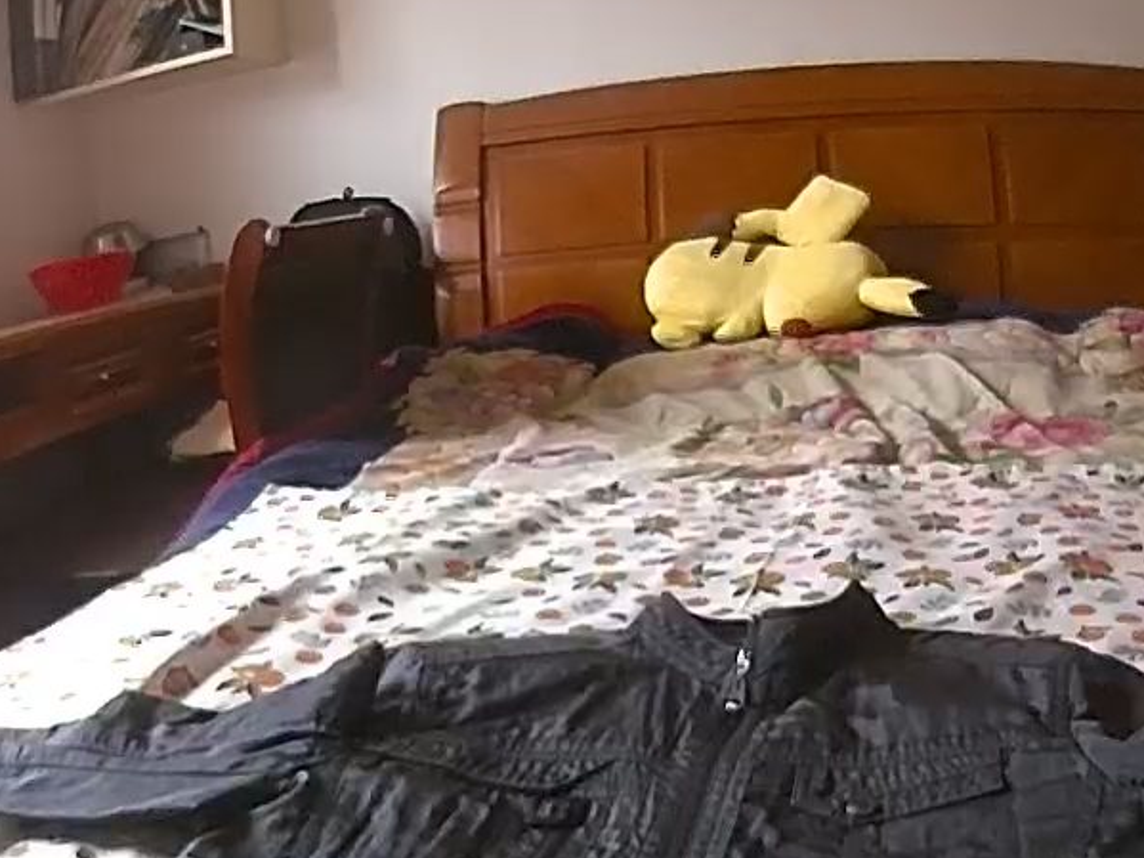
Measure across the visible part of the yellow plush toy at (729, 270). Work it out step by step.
Real size ≈ 37.6 cm
Endpoints: (644, 286), (862, 246)
Size in pixels = √((862 − 644)² + (286 − 246)²) = 222 px
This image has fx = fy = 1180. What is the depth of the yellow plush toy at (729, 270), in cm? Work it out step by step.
Depth = focal length × real size ÷ size in pixels = 1180 × 37.6 ÷ 222 = 199.9 cm
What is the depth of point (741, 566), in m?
1.035
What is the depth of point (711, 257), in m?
1.961
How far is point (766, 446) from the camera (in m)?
1.509
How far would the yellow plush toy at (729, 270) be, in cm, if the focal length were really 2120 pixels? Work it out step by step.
Depth = focal length × real size ÷ size in pixels = 2120 × 37.6 ÷ 222 = 359.1 cm
